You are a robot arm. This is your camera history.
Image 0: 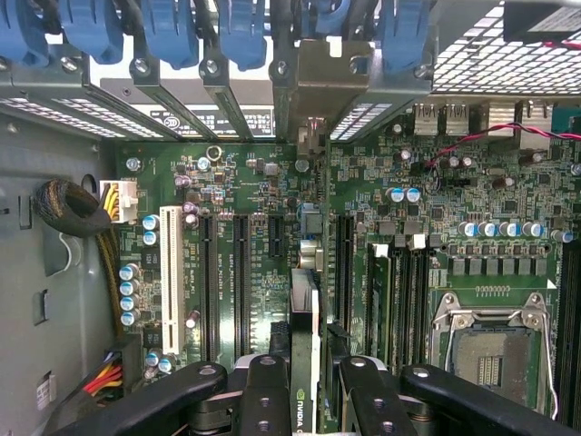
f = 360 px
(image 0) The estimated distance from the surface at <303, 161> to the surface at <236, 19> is 5 in.
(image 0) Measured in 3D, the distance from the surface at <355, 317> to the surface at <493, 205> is 4 in.
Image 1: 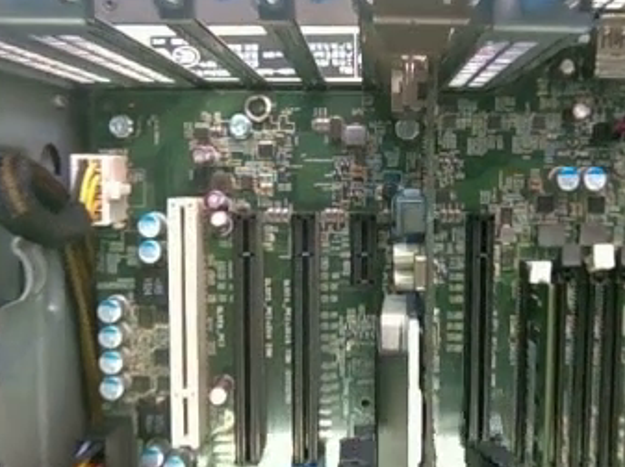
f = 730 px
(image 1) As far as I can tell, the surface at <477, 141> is 10 in from the camera.
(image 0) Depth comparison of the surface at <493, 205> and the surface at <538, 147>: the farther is the surface at <493, 205>.
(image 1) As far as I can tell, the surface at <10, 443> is 9 in from the camera.
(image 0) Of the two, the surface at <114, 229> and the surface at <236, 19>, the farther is the surface at <114, 229>.
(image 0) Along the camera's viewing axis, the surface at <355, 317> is 9 in out.
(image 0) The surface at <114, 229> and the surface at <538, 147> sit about 10 in from each other.
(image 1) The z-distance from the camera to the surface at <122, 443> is 10 in.
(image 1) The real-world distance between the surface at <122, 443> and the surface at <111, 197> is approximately 3 in.
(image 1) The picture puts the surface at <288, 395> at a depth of 10 in.
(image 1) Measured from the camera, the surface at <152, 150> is 10 in away.
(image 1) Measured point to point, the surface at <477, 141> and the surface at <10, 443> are 7 in apart.
